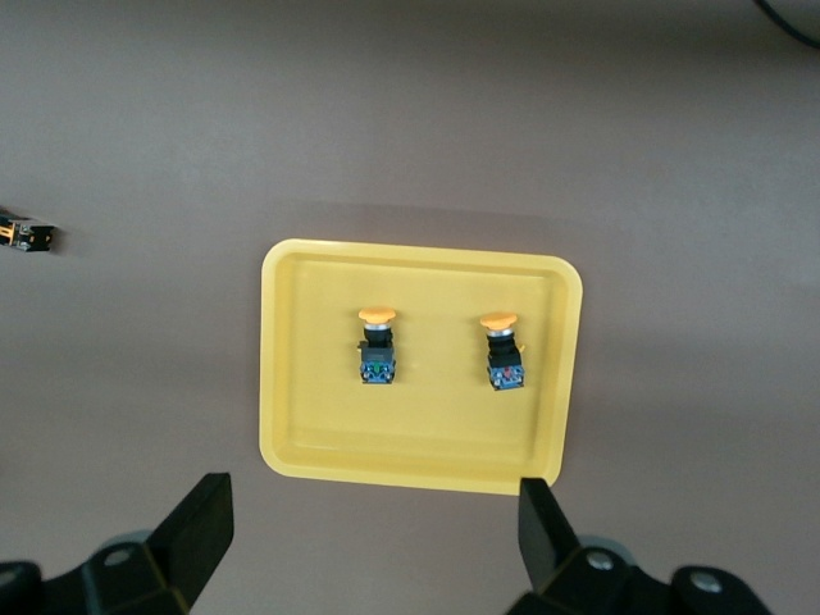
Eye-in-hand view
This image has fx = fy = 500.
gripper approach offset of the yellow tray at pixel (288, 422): 15.8 inches
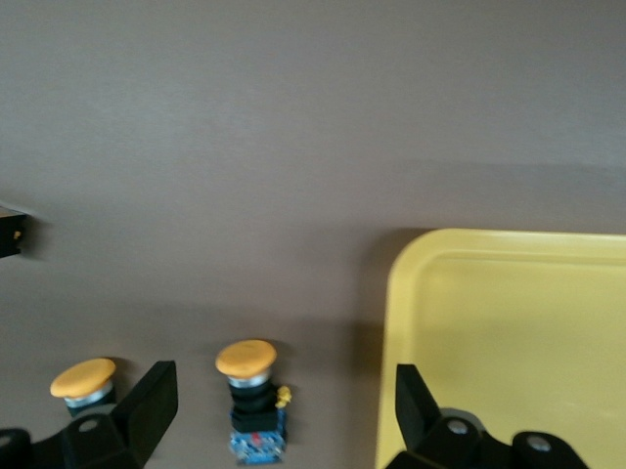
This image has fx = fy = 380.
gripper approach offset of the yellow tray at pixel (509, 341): 3.7 inches
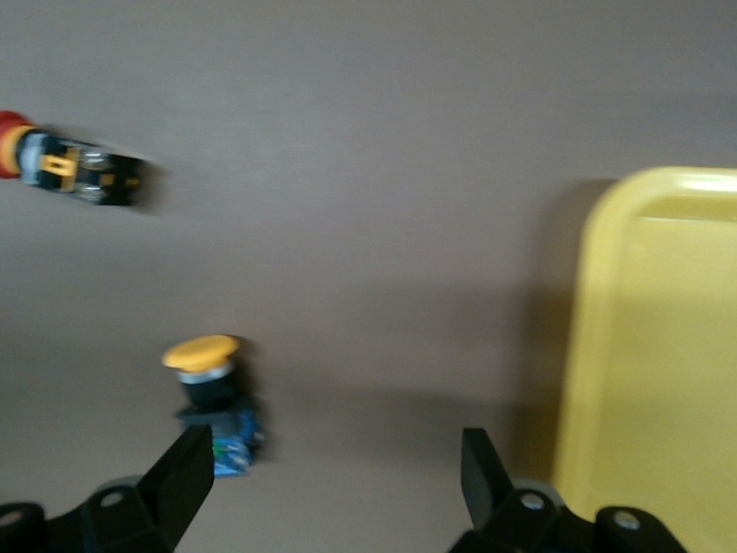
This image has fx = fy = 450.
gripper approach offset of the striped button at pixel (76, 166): 3.5 inches
